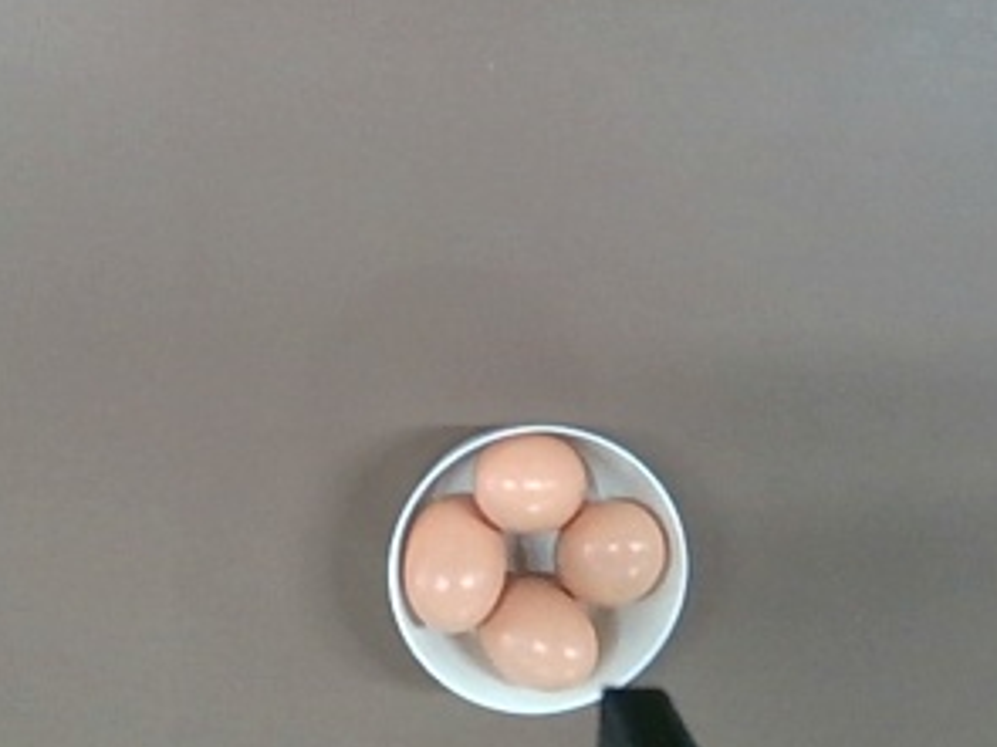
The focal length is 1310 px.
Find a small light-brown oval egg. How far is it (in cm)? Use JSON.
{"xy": [542, 637], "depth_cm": 51.4}
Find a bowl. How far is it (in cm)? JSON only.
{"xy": [630, 637], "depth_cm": 52.8}
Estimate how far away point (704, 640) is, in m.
0.568
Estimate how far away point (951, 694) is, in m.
0.573
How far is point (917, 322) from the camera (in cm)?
55.5
